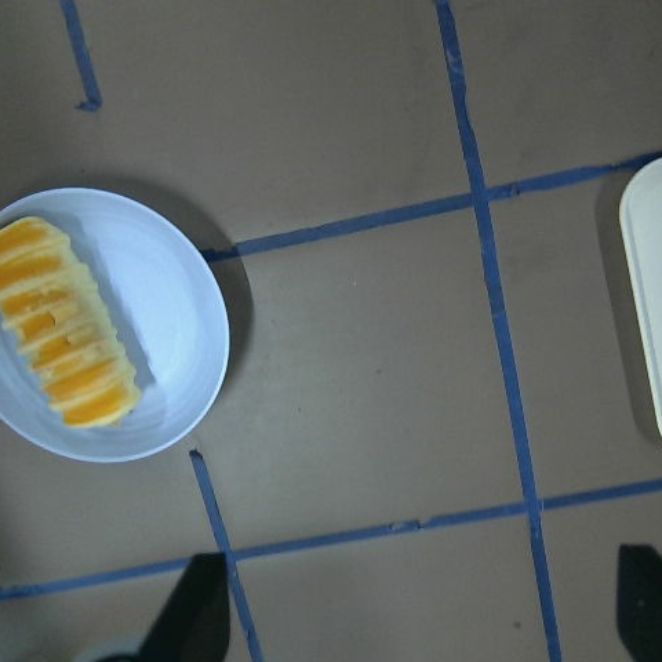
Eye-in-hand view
Before I go further, how long is the bread (inches)? Leave out the unit.
6.0
